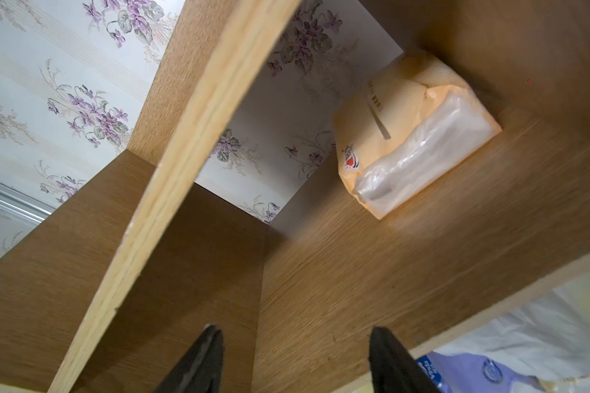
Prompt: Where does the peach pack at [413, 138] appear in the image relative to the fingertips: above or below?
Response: above

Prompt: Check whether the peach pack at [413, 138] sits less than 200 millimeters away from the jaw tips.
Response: yes

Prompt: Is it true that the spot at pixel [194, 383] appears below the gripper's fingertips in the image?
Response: yes

